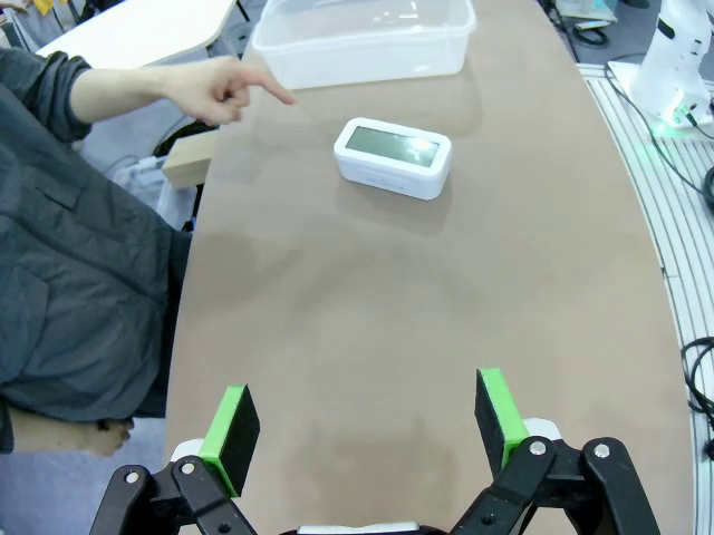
Which is the more faraway one, the surface at (199, 159) or the surface at (261, 21)?
a. the surface at (199, 159) b. the surface at (261, 21)
a.
Which is the more faraway one, the surface at (234, 117) or the surface at (513, 20)?
a. the surface at (513, 20) b. the surface at (234, 117)
a.
Which is the more faraway one, the surface at (142, 489) or the surface at (609, 180)?
a. the surface at (142, 489) b. the surface at (609, 180)
b.
